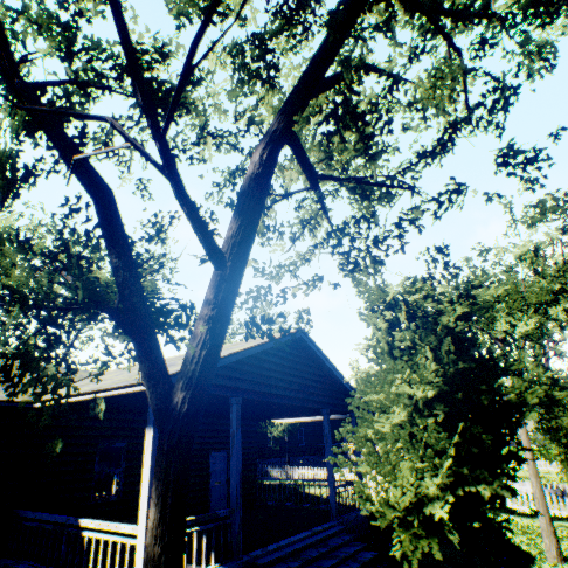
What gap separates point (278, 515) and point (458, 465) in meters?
10.2

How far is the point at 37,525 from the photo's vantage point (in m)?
7.89

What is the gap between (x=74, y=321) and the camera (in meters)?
3.15

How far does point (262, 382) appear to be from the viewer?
1021 cm

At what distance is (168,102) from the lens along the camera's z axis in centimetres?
294

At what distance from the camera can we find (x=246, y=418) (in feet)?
53.6

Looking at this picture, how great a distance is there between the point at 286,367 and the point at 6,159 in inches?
386

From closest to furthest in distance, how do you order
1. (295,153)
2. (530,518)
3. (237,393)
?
(295,153) < (237,393) < (530,518)

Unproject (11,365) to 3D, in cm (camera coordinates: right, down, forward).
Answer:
(-195, 58, 254)

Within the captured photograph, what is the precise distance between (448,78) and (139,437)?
12754 mm

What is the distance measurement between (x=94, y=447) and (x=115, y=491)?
13.0 meters

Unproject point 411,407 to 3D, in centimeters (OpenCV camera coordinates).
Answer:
(216, 211, 644)

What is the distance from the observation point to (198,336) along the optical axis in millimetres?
2110

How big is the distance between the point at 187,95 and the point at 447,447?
5.64 meters

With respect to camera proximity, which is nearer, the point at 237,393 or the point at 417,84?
the point at 417,84

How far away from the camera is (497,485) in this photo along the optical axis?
18.3 ft

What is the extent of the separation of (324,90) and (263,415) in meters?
13.6

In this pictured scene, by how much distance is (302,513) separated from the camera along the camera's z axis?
1362 cm

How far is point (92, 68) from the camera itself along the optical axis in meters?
3.05

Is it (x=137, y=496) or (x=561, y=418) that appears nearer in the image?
(x=137, y=496)

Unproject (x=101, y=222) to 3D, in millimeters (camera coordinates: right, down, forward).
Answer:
(-1178, -392, 2350)

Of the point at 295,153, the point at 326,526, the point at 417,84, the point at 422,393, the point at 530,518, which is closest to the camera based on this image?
the point at 295,153

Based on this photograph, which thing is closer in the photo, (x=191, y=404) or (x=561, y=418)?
(x=191, y=404)
